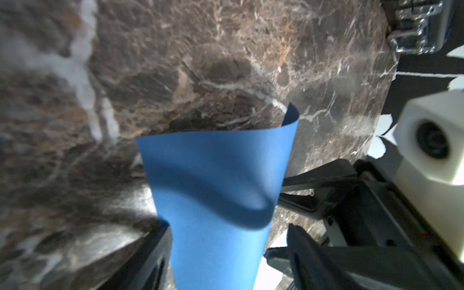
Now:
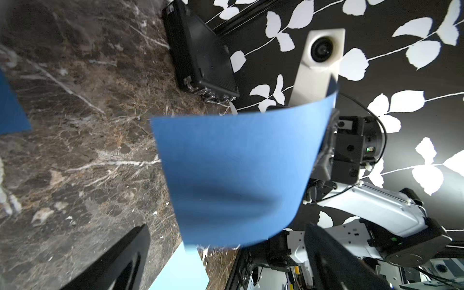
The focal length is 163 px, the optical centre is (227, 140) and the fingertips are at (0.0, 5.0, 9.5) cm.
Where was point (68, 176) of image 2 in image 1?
[201, 94]
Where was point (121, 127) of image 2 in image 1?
[295, 26]
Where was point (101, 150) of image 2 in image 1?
[257, 63]
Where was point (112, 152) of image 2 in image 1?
[268, 75]
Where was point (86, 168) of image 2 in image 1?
[228, 89]
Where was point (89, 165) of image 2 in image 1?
[233, 87]
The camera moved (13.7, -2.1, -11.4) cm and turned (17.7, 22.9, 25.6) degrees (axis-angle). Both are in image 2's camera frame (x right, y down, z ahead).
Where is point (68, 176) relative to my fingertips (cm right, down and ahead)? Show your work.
Match in image 1: (201, 94)
Lens distortion: small
Corrected for the turn = (201, 94) rotated by (-17.7, -22.9, -25.6) degrees = (120, 175)
Shift in x = 120 - 68 = 52 px
Pixels from centre = 120 - 227 = -107 px
Depth = (focal length × move right - pixels from centre × move ahead) / shift = (163 × 13.7 - (-107) × (-11.4)) / 52 = (2233.1 - 1219.8) / 52 = 1013.3 / 52 = 19.5 cm
Right of the camera ≈ -19.2 cm
Down from the camera ≈ 4.0 cm
Offset = (right, down, depth) - fingertips = (-19.2, 4.0, 19.5) - (0.0, 5.0, 9.5) = (-19.2, -1.0, 10.0) cm
Would closing now pinch that exact spot? no
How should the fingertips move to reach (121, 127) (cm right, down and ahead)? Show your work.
Match in image 1: (295, 26)
Lens distortion: small
Corrected for the turn = (295, 26) rotated by (-17.7, -22.9, -25.6) degrees = (188, 89)
Shift in x = 188 - 121 = 67 px
Pixels from centre = 188 - 227 = -39 px
Depth = (focal length × move right - pixels from centre × move ahead) / shift = (163 × 13.7 - (-39) × (-11.4)) / 67 = (2233.1 - 444.6) / 67 = 1788.5 / 67 = 26.7 cm
Right of the camera = (x - centre x) × depth / focal length = (121 - 227) × 26.7 / 163 = -17.4 cm
Down from the camera = (y - centre y) × depth / focal length = (127 - 140) × 26.7 / 163 = -2.1 cm
Offset = (right, down, depth) - fingertips = (-17.4, -2.1, 26.7) - (0.0, 5.0, 9.5) = (-17.4, -7.1, 17.2) cm
Would closing now pinch that exact spot? no
